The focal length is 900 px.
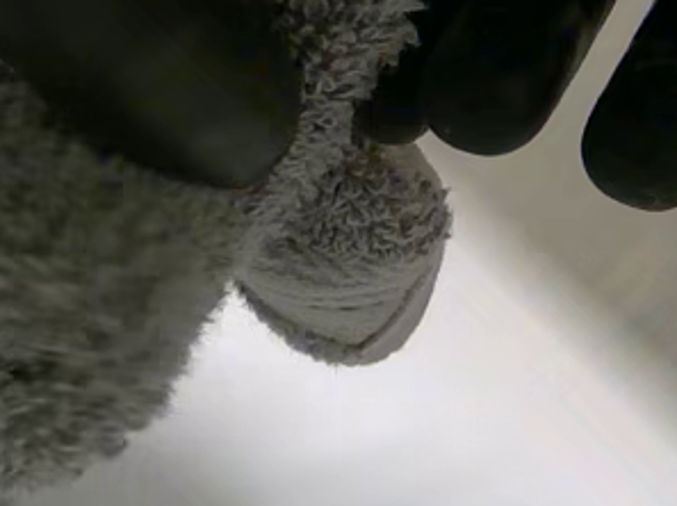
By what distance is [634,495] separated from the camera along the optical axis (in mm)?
471

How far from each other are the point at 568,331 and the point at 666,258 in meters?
0.081

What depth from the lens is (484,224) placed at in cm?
63.1

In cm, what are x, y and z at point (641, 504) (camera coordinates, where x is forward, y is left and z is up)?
(46.8, -15.8, -13.1)

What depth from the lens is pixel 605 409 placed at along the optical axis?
1.733ft

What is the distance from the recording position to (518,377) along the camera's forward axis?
514mm

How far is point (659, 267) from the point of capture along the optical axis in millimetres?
549

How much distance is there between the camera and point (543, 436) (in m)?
0.479

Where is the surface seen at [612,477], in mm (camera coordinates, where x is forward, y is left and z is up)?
(476, -145, -119)

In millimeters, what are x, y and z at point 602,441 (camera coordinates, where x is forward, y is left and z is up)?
(500, -147, -104)

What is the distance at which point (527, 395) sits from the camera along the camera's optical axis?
503 millimetres

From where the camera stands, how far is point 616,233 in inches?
22.31

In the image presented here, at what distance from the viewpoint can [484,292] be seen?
1.889 ft
